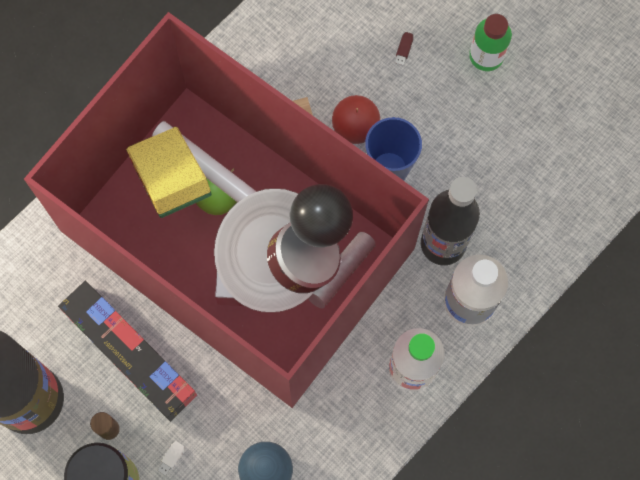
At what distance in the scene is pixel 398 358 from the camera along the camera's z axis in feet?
4.99

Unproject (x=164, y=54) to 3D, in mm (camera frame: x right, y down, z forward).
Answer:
(-190, -227, 1576)

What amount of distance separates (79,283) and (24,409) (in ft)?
0.78

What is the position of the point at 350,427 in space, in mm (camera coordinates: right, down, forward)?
(38, 234, 1608)

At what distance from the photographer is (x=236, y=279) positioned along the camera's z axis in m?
1.53

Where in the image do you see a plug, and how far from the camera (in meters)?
[171,457], 1.588 meters

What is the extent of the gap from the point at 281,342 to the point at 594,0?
0.64 meters

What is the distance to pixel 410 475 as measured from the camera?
2275mm

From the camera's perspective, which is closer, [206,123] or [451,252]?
[451,252]

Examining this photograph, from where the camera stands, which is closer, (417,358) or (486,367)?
(417,358)

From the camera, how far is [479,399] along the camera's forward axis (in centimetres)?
231.2

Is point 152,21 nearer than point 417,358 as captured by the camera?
No

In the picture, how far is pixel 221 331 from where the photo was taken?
1.43 metres

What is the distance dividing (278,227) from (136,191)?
0.24m

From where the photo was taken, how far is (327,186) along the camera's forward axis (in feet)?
4.84

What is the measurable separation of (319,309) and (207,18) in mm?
1030

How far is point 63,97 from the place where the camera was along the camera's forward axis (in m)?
2.46

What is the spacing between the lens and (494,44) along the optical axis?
1663 mm

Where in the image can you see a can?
(301, 262)
